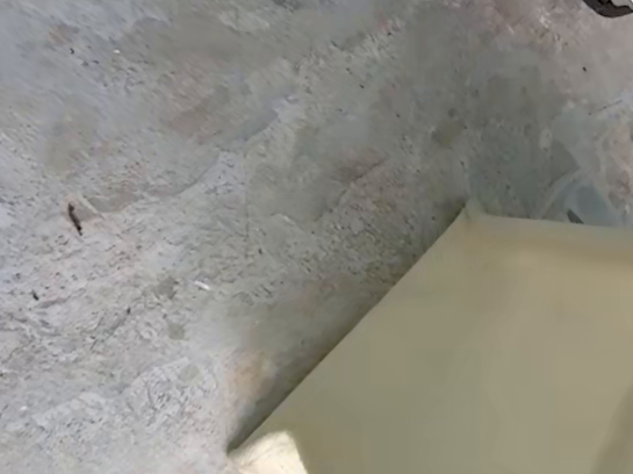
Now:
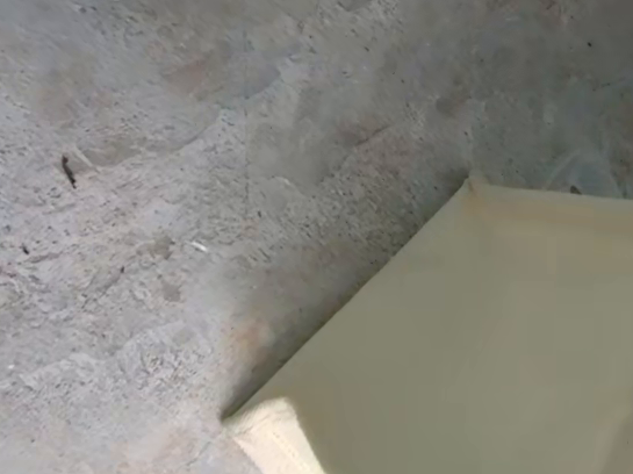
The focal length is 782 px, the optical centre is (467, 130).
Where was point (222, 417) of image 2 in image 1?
[228, 450]
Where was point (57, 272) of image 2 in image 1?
[66, 316]
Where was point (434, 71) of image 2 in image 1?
[429, 104]
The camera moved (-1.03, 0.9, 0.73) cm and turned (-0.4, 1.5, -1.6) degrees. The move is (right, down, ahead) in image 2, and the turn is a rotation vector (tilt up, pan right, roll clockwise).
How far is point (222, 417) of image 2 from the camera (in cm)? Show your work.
In image 1: (228, 450)
Lens distortion: small, but non-square pixels can throw off triangulation
Estimated depth ≈ 25.1 cm
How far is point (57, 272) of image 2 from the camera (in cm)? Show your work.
In image 1: (66, 316)
Lens distortion: small, but non-square pixels can throw off triangulation
Estimated depth ≈ 22.4 cm
